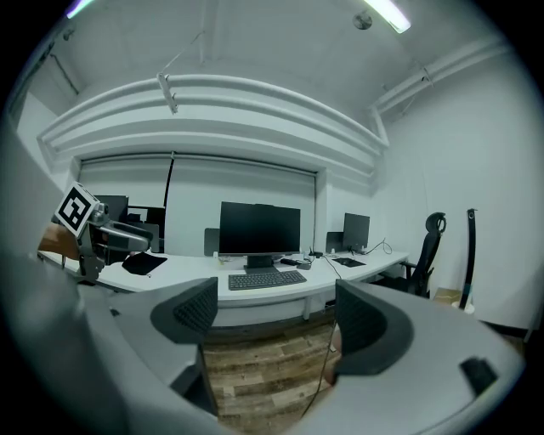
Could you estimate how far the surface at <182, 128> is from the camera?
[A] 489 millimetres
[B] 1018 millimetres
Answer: B
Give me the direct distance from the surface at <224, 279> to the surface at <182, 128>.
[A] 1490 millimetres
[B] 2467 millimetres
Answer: A
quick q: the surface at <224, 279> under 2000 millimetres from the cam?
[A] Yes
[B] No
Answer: A
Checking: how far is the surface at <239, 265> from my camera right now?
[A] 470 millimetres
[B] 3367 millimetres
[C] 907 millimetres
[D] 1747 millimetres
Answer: C
